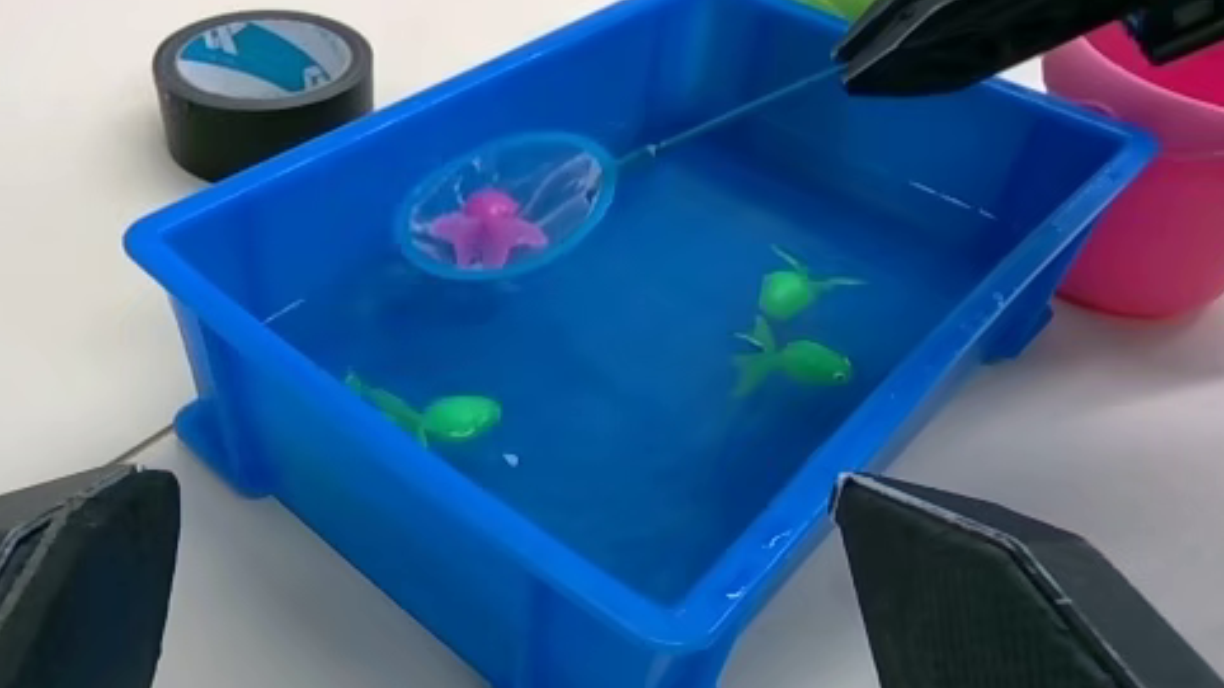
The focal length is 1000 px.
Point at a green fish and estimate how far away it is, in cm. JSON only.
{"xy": [801, 359], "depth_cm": 33.3}
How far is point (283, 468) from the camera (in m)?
0.278
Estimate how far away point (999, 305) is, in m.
0.248
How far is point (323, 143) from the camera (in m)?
0.298
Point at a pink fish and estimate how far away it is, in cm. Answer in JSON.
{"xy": [491, 229], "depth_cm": 33.4}
